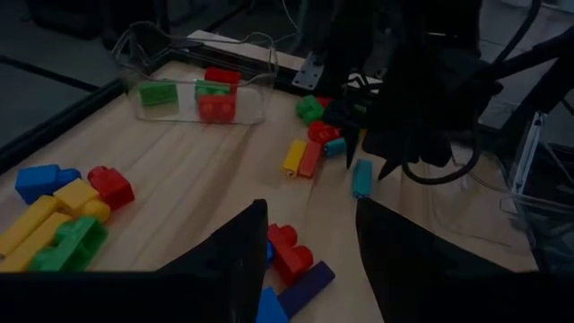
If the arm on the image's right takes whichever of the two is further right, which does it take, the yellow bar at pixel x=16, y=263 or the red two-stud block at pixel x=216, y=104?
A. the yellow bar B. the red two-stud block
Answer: B.
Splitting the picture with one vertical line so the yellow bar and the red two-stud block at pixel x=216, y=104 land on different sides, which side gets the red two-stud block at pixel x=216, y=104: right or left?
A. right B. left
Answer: A.
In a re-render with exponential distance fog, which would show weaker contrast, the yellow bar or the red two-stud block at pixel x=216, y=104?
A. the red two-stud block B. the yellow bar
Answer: A.
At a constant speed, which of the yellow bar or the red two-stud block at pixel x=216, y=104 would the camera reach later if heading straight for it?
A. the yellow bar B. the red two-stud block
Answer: B.
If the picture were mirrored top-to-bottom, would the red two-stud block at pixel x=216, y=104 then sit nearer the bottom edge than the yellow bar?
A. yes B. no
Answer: A.
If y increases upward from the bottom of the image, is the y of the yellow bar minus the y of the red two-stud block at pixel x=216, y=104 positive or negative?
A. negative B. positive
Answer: A.
